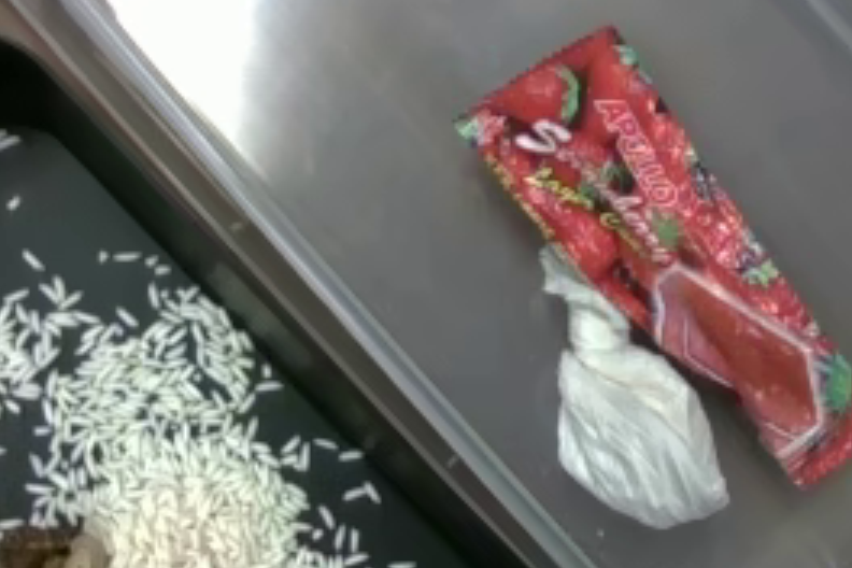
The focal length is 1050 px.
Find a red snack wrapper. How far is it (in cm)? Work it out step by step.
Pixel: (579, 140)
Endpoints: (529, 72), (842, 462)
Size in the image = √((842 - 529)² + (462 - 72)²) = 500 px
Real size ≈ 13.5 cm
Depth = focal length · real size / size in the image = 1050 · 13.5 / 500 = 28.4 cm
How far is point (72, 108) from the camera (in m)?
0.261
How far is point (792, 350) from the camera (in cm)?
28.2
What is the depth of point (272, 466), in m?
0.275
